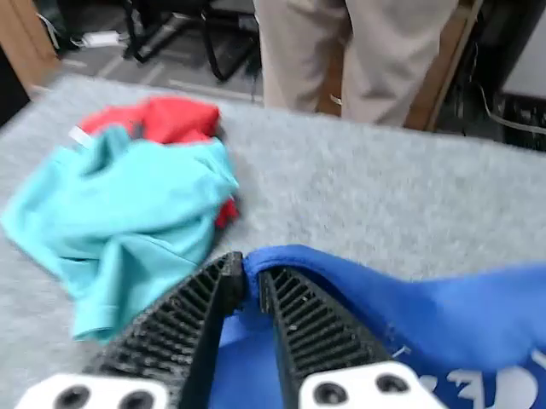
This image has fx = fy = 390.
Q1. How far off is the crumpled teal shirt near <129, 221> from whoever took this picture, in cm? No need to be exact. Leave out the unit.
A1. 33

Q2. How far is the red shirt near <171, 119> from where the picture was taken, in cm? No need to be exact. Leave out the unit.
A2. 40

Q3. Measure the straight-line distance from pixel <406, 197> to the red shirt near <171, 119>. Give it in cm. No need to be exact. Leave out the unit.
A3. 25

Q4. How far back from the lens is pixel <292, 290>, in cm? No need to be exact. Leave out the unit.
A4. 11

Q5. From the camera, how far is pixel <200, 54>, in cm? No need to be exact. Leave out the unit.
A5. 185

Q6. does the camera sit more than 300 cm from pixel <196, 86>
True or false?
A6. false

